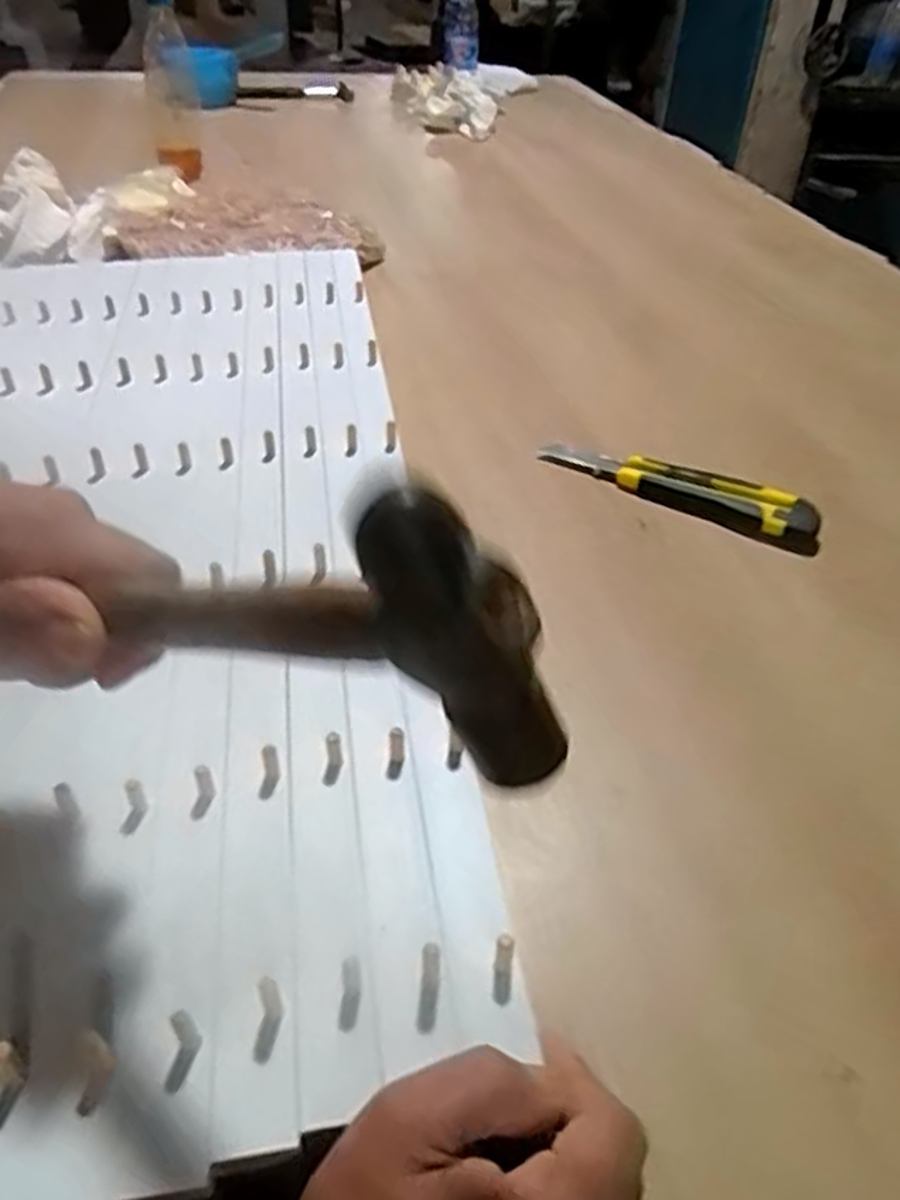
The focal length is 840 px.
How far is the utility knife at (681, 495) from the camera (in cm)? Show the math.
Edge pixels: (542, 449), (819, 545)
True span across the view ≈ 20.9 cm
Span in pixels = sqrt((819 - 542)^2 + (545 - 449)^2) = 293 px
Depth = focal length * true span / span in pixels = 840 * 20.9 / 293 = 59.9 cm
